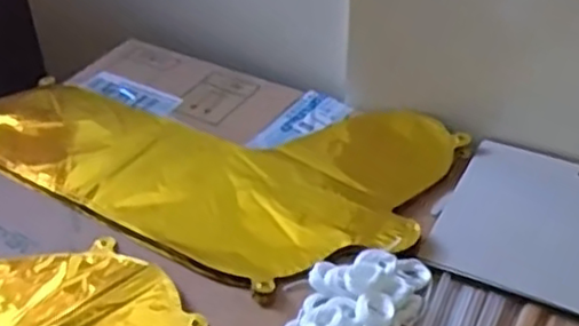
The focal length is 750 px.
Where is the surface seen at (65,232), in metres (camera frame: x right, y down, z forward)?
(-0.165, 0.052, 0.560)

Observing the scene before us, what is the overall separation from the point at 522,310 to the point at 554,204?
4.78 inches

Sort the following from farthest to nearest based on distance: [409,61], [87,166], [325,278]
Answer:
1. [409,61]
2. [87,166]
3. [325,278]

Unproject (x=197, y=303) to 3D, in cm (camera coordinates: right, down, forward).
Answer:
(-6.2, 9.4, 50.4)

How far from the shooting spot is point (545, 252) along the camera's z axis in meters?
0.552

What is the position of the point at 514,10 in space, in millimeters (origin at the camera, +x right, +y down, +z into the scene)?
(207, -140, 689)

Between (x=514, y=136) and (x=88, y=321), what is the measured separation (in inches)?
16.85

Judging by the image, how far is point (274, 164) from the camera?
2.046 feet

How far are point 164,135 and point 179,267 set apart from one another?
164 millimetres

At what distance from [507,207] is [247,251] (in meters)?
0.209

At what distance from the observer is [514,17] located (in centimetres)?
69.0

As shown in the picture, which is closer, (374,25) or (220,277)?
(220,277)

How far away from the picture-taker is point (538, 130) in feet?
2.320

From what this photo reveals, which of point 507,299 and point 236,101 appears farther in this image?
point 236,101

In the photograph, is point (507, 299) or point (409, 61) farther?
point (409, 61)

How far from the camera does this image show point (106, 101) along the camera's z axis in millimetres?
705

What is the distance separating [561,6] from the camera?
68.2 centimetres

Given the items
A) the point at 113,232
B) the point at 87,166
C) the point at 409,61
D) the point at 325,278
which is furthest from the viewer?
the point at 409,61

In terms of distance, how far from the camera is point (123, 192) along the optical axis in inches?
23.72

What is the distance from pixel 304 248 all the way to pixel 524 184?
0.651ft

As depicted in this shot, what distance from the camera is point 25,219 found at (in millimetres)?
582

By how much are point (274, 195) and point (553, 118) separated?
11.51 inches

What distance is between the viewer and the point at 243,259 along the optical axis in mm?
546
